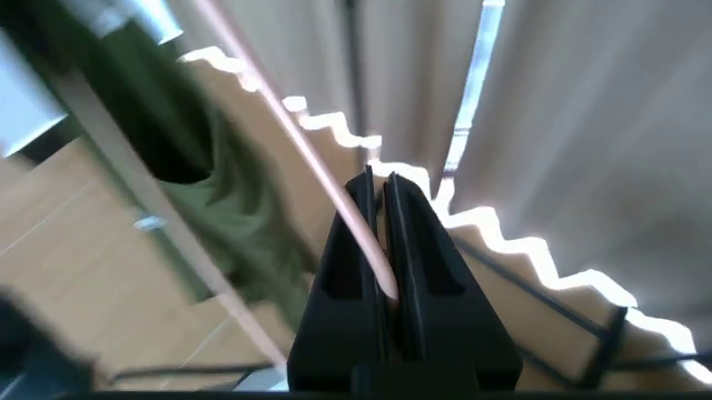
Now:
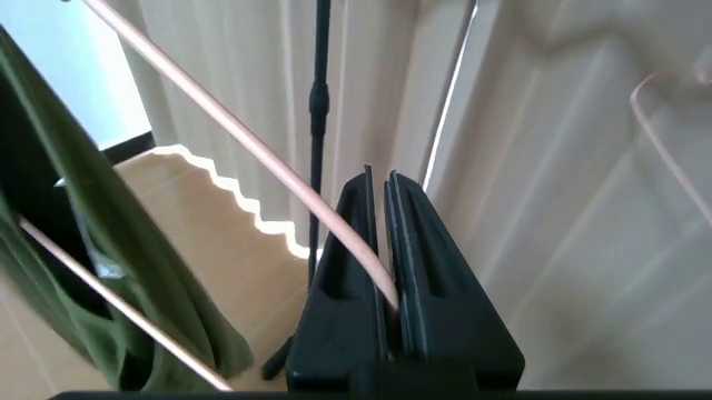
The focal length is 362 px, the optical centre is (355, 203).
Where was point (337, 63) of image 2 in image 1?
out of view
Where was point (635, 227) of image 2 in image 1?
out of view
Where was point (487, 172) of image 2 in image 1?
[550, 31]
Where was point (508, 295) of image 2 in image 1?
[572, 171]
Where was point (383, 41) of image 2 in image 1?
out of view
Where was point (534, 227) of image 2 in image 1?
[608, 91]
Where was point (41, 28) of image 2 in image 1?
out of view
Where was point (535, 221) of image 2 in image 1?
[610, 84]
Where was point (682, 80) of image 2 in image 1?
out of view
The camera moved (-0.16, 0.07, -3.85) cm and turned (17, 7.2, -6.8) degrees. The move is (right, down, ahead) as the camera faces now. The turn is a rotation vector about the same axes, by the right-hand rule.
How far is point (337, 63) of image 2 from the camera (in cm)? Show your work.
Same point in image 1: out of view, so can't triangulate
Estimated depth: about 75.8 cm
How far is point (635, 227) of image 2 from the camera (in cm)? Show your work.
Same point in image 1: out of view, so can't triangulate
Estimated depth: about 55.0 cm
